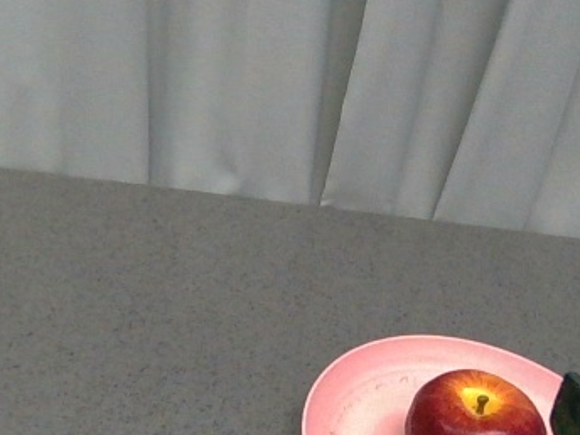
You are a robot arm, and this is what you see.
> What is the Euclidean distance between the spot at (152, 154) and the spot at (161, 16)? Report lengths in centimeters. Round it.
16 cm
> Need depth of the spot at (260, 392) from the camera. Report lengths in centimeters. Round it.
50 cm
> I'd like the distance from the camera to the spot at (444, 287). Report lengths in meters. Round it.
0.66 m
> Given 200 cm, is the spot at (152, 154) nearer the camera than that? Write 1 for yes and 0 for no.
1
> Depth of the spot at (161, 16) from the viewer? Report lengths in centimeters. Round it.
70 cm
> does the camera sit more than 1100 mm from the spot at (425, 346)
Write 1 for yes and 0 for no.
0
